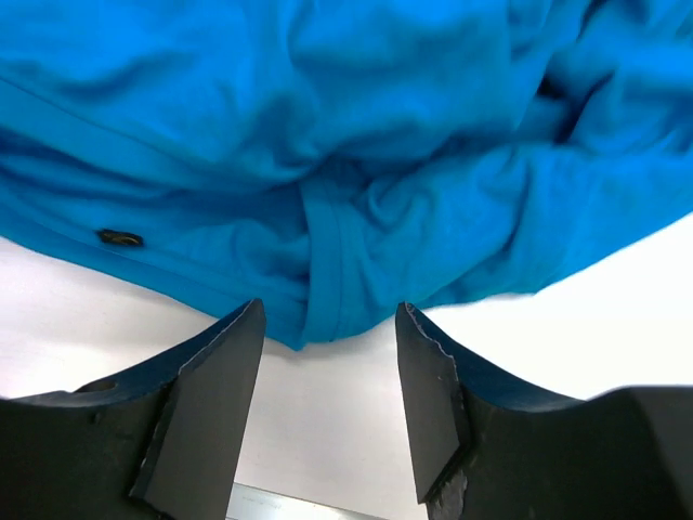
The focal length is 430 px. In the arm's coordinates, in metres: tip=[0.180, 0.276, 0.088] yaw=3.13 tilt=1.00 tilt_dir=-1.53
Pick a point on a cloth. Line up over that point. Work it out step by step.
Cloth: pixel (336, 161)
Where the gripper would land: (341, 313)
Error right in the image ~ -0.003 m
Error up in the image ~ 0.072 m
Image right, in the arm's axes = (cos(yaw), sin(yaw)) = (cos(3.13), sin(3.13)) = (-1.000, 0.012)
Image up, in the arm's axes = (-sin(yaw), cos(yaw)) = (-0.012, -1.000)
Move = error right * image right + error up * image up = -0.003 * (-1.000, 0.012) + 0.072 * (-0.012, -1.000) = (0.002, -0.072) m
New position = tip + move = (0.180, 0.276) + (0.002, -0.072) = (0.182, 0.204) m
Length of the move = sqrt(0.002**2 + (-0.072)**2) = 0.072 m
Already lined up (within 0.02 m)? 0.072 >= 0.02, so no
